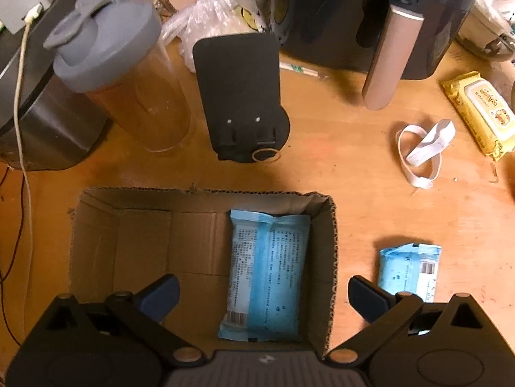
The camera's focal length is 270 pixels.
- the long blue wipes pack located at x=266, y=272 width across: 6.6 centimeters
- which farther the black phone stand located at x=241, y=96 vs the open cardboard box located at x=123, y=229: the open cardboard box
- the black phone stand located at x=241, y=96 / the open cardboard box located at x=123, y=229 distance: 19.4 centimeters
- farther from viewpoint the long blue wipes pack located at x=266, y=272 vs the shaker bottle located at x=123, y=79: the long blue wipes pack
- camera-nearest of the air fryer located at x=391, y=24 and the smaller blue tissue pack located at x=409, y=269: the air fryer
